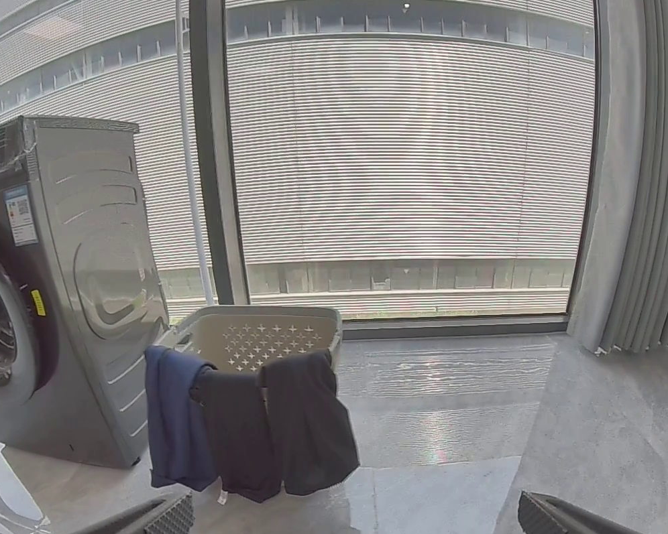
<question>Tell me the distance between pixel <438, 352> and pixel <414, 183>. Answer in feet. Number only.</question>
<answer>2.1</answer>
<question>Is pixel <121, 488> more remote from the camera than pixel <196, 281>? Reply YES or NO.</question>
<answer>NO</answer>
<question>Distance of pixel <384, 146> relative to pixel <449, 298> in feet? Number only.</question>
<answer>2.2</answer>
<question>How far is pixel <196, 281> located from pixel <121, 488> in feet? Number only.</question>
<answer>2.8</answer>
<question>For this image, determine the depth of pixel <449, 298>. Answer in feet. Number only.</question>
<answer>4.6</answer>
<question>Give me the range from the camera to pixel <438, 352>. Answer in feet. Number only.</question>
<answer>4.0</answer>
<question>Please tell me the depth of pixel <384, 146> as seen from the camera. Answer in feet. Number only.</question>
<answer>4.1</answer>
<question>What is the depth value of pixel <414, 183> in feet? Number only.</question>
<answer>4.2</answer>
